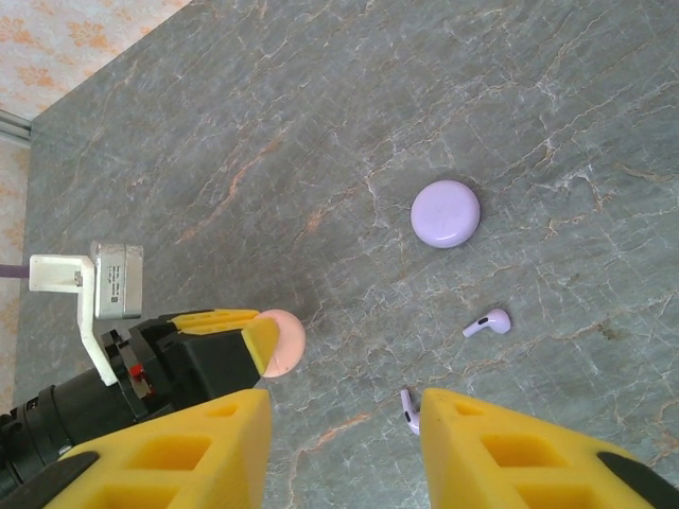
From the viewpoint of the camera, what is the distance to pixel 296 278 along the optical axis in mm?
373

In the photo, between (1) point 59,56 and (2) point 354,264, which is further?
(1) point 59,56

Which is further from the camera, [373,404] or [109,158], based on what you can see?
[109,158]

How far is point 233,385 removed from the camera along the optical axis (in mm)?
254

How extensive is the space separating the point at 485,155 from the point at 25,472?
0.335m

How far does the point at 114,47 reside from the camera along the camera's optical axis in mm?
595

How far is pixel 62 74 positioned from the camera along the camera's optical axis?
0.642m

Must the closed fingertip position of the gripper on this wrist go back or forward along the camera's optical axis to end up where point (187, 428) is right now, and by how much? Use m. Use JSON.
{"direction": "back", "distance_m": 0.023}

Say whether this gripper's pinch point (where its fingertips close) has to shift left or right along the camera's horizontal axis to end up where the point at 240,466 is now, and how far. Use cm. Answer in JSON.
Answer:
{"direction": "left", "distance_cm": 1.8}

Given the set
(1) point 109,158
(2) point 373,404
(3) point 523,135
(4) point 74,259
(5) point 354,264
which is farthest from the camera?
(1) point 109,158

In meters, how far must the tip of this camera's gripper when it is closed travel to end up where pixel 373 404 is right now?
0.240

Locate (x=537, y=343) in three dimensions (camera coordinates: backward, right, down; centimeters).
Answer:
(-26.8, 12.6, 6.0)

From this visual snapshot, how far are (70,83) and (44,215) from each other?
21.9 cm

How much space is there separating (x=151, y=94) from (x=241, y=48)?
158mm

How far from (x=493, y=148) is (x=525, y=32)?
0.298 ft

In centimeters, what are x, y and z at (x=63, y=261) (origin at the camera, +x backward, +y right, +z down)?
(-22.2, -15.1, 0.6)

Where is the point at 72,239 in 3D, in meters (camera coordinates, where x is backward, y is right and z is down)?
(-0.577, -0.381, -0.017)

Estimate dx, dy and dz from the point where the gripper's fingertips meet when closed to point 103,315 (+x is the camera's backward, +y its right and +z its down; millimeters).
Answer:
(-126, -129, -1)

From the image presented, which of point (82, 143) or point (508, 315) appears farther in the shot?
point (82, 143)

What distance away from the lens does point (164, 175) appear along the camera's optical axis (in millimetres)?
495

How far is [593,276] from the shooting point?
0.847 ft

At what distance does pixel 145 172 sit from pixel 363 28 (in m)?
0.316

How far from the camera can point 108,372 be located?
22.8 centimetres

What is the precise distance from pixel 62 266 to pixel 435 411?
22.2cm

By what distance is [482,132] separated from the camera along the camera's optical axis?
0.309 meters

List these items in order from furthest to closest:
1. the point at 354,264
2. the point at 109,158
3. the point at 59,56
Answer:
the point at 59,56 > the point at 109,158 > the point at 354,264

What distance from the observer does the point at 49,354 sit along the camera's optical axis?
56.1 centimetres
